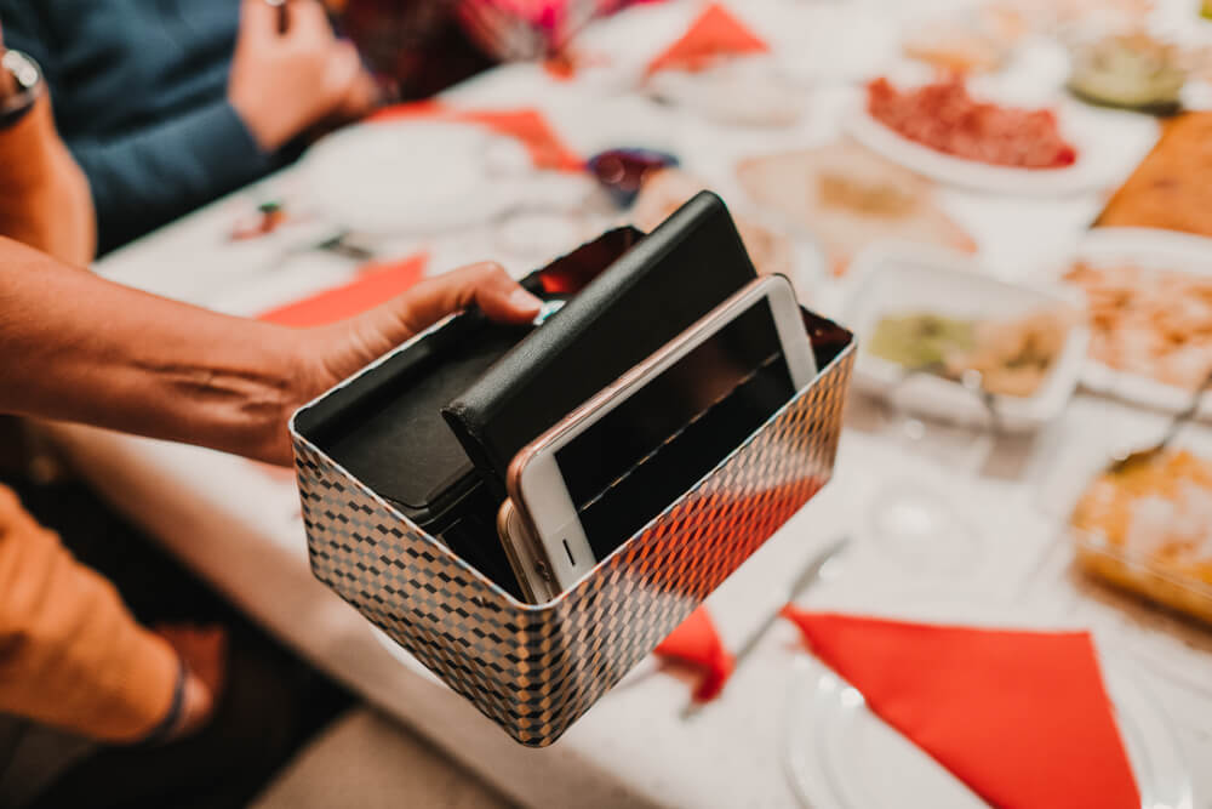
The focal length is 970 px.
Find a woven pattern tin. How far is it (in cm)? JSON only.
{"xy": [587, 616], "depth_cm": 34.4}
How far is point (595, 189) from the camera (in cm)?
83.8
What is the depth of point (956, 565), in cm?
53.0
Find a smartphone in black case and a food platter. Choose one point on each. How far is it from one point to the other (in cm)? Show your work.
Smartphone in black case: pixel (602, 332), depth: about 37.4 cm
Food platter: pixel (999, 177), depth: about 83.5 cm
Offset across the image: about 37.7 cm
Depth offset = 83.5 - 37.4 = 46.1 cm
Total distance = sqrt(offset across the image^2 + depth offset^2) = sqrt(37.7^2 + 46.1^2) = 59.6 cm
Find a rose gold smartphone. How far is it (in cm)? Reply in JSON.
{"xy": [651, 436], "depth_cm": 37.8}
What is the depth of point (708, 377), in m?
0.40
